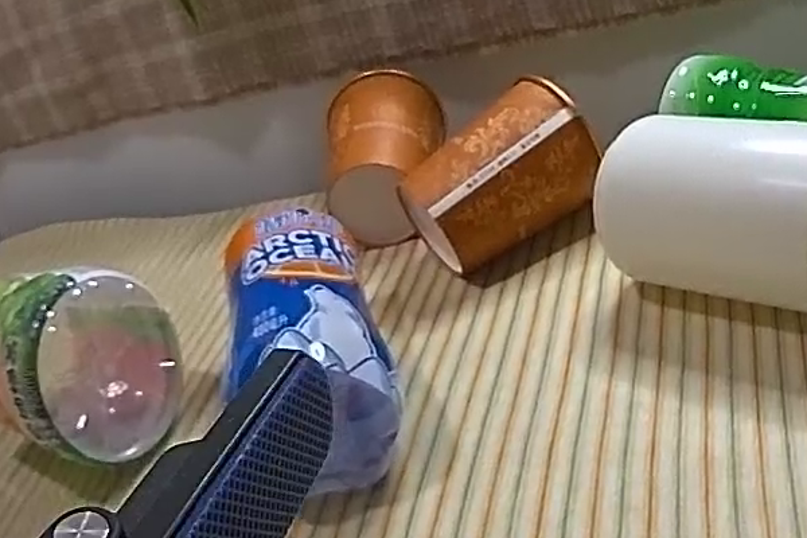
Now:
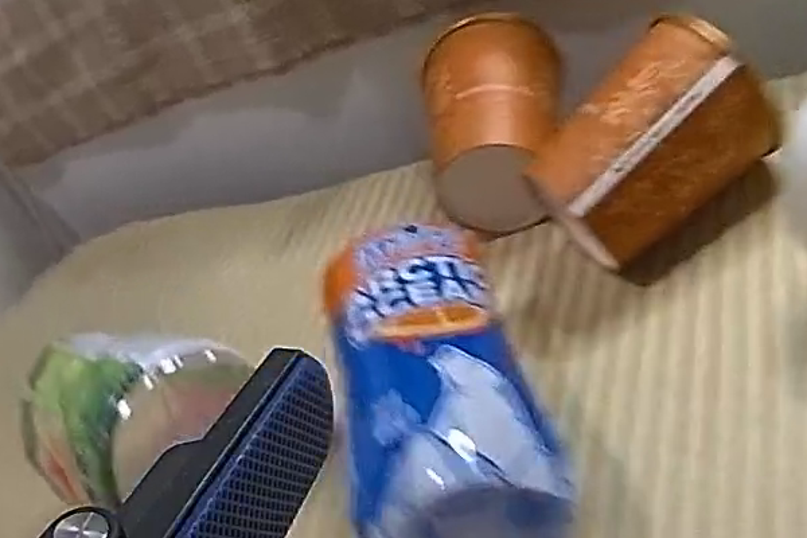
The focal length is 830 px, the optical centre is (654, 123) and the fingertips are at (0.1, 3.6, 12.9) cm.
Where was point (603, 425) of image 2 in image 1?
[434, 382]
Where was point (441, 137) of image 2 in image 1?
[336, 163]
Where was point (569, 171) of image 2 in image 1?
[432, 185]
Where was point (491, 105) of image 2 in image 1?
[379, 137]
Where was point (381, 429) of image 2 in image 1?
[258, 331]
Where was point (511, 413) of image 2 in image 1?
[359, 332]
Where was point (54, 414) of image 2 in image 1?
out of view
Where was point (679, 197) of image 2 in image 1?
[518, 216]
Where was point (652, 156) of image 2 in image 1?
[498, 178]
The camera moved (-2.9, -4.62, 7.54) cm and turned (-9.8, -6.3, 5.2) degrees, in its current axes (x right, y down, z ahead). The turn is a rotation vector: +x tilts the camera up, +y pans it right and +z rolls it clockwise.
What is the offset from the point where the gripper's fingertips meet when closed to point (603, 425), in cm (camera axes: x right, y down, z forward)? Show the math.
Match in image 1: (434, 382)
Lens distortion: large, but it has little effect on this depth
Without the rotation = (434, 382) rotated by (9.8, 6.3, -5.2) degrees = (552, 243)
Shift in y = 243 - 425 = -182 px
Pixels from centre = 243 - 123 = 120 px
Depth = (focal length * move down - pixels from centre * move ahead) / shift = (830 * (-4.62) - 120 * 7.54) / (-182) = (-3834.6 - 904.8) / (-182) = -4739.4 / (-182) = 26.0 cm
Right of the camera ≈ -1.7 cm
Down from the camera ≈ 9.9 cm
From the fingertips = (right, down, depth) - fingertips = (-1.7, 9.9, 26.0) - (0.1, 3.6, 12.9) = (-1.8, 6.3, 13.1) cm
If I closed now, would that point be between the fingertips? no
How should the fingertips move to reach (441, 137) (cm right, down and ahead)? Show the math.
Match in image 1: (336, 163)
Lens distortion: large, but it has little effect on this depth
Without the rotation = (336, 163) rotated by (9.8, 6.3, -5.2) degrees = (434, 45)
Shift in y = 45 - 137 = -92 px
Pixels from centre = 45 - 123 = -78 px
Depth = (focal length * move down - pixels from centre * move ahead) / shift = (830 * (-4.62) - (-78) * 7.54) / (-92) = (-3834.6 - (-588.12)) / (-92) = -3246.48 / (-92) = 35.3 cm
Right of the camera ≈ -9.2 cm
Down from the camera ≈ 0.6 cm
From the fingertips = (right, down, depth) - fingertips = (-9.2, 0.6, 35.3) - (0.1, 3.6, 12.9) = (-9.3, -3.0, 22.4) cm
If I closed now, would that point be between the fingertips? no
